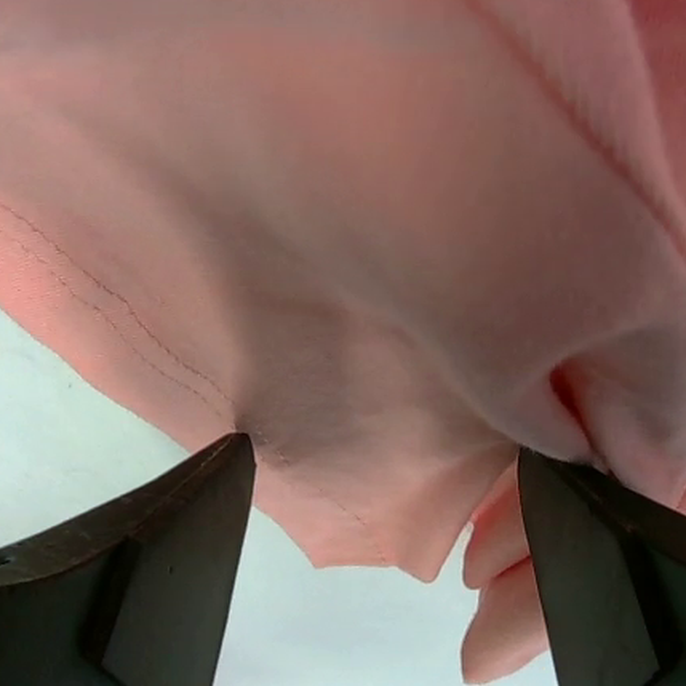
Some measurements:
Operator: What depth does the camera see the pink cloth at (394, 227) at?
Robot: 9.1 cm
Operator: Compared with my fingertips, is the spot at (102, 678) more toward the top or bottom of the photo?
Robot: bottom
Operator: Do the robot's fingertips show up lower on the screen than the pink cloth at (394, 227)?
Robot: yes
